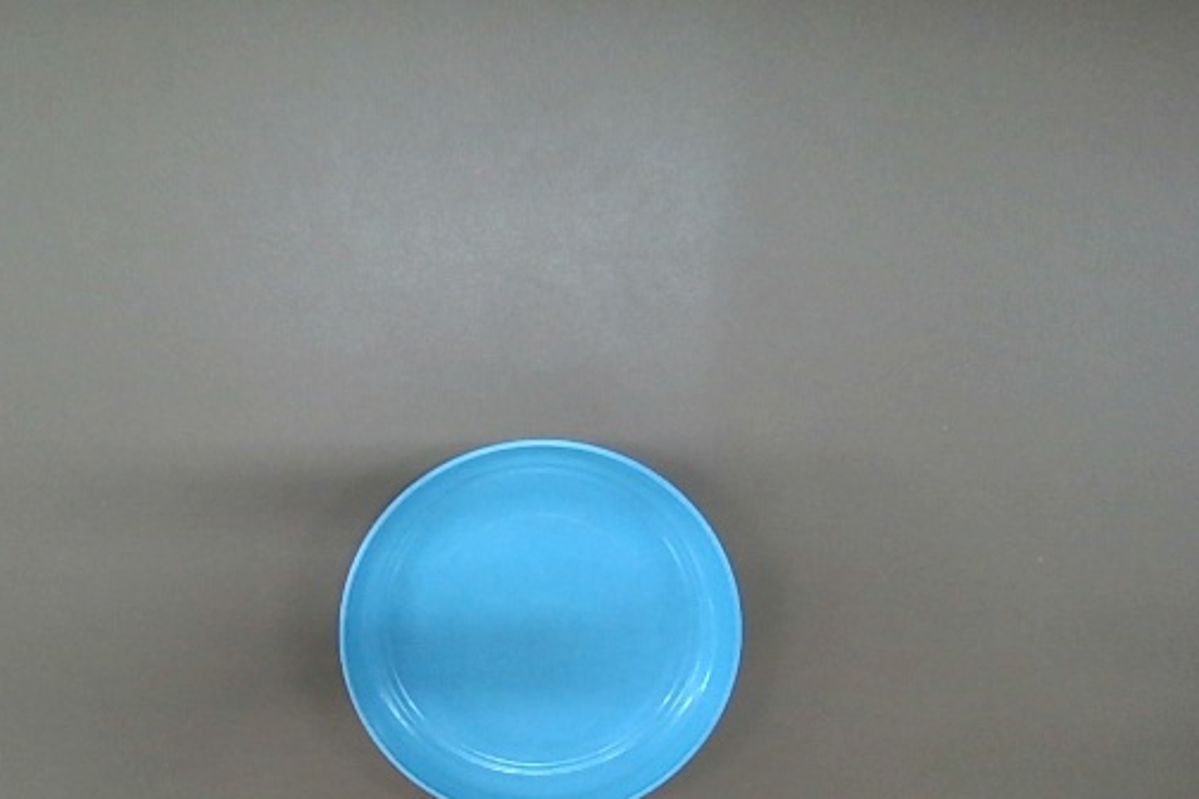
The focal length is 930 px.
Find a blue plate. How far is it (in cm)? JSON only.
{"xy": [541, 628], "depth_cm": 47.3}
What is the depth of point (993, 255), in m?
0.444
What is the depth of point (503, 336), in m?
0.453
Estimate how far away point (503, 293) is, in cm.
44.9
